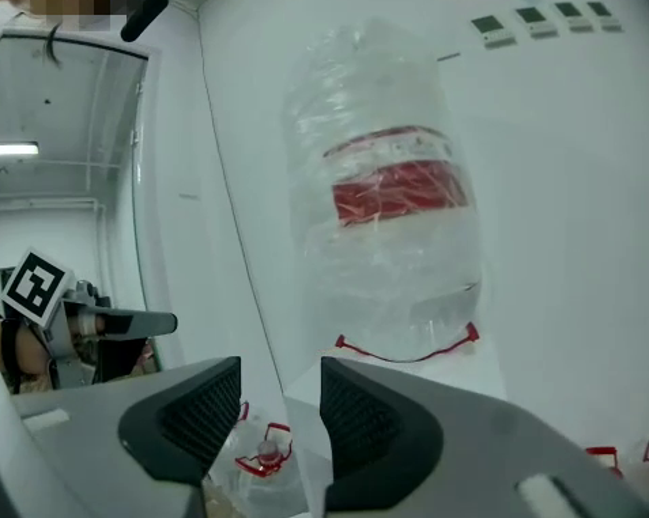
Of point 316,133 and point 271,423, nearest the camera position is point 316,133.
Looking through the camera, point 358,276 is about 0.242 m away.
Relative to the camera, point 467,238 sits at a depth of 0.223 m.
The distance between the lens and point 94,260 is 2.176 m.
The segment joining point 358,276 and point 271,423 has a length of 0.642 m.
